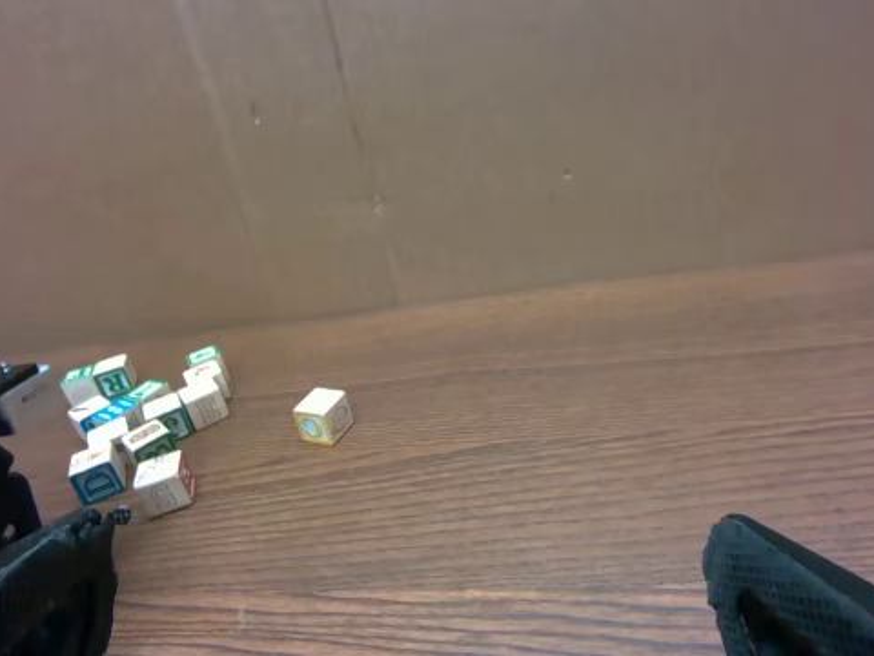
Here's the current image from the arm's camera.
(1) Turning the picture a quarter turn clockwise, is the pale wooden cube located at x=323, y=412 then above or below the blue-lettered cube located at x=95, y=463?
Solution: below
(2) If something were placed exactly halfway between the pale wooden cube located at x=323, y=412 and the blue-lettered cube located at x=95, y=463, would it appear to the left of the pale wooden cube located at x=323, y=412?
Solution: yes
